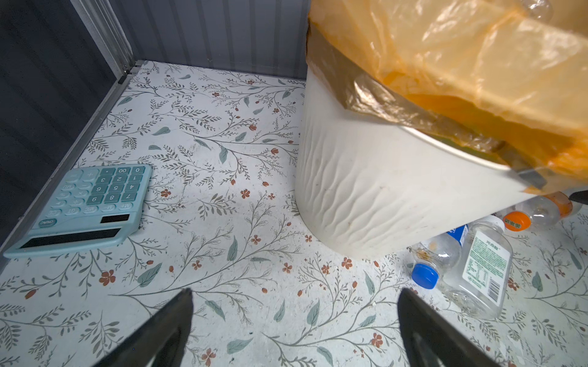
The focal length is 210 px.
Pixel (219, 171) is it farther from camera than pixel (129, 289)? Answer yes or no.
yes
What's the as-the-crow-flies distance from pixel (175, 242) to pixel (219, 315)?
I get 11.6 cm.
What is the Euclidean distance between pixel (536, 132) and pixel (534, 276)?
Just about 42.1 cm.
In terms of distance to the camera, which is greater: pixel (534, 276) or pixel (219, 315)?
Pixel (534, 276) lies farther out.
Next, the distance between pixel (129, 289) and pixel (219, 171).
The distance is about 19.9 cm.
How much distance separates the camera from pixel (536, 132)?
Pixel (536, 132) sits about 9.7 cm away.
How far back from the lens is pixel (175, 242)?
Roughly 30.3 cm.
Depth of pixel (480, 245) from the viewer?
Close to 32.0 cm.
